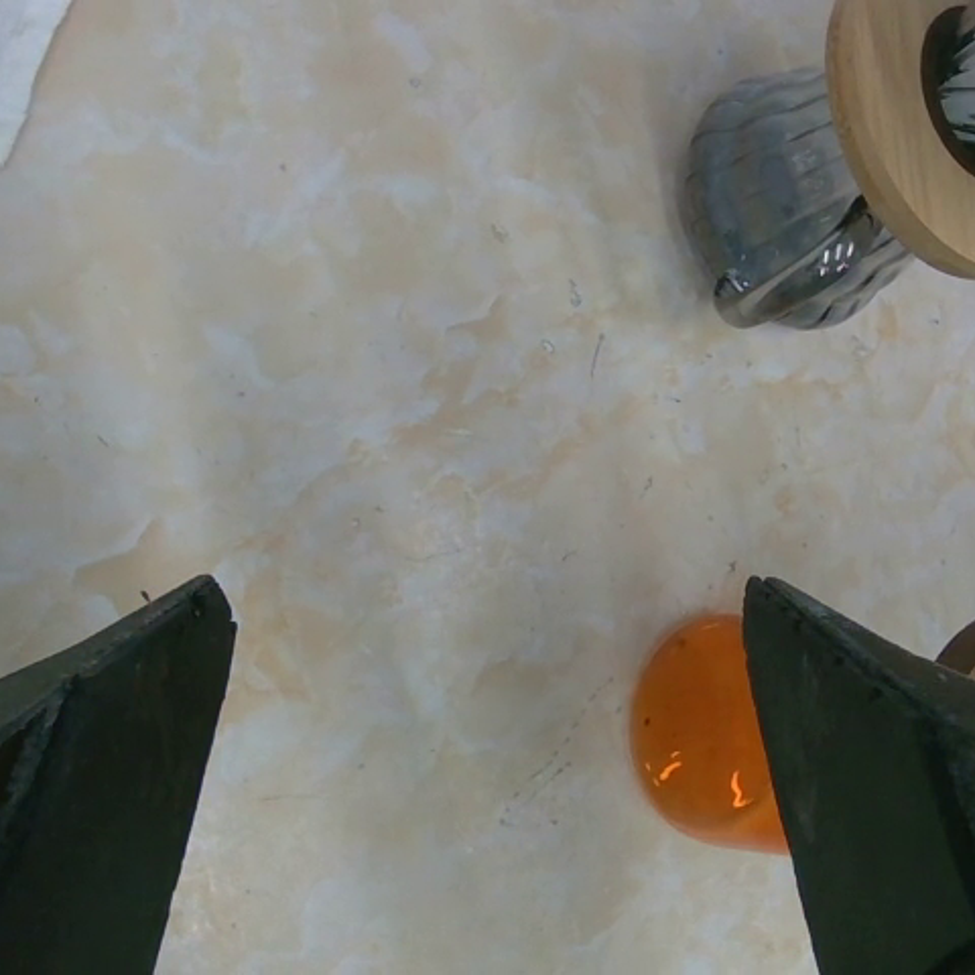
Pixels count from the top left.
> Is the gripper currently to the right of the grey ribbed cup at (785, 206), so that it must move left?
no
> How far ahead of the fingertips, along the approach axis, is the orange cup at (703, 732)? Use millimeters.
59mm
> gripper pushed 120mm where it points... still short of the grey ribbed cup at (785, 206)?
yes
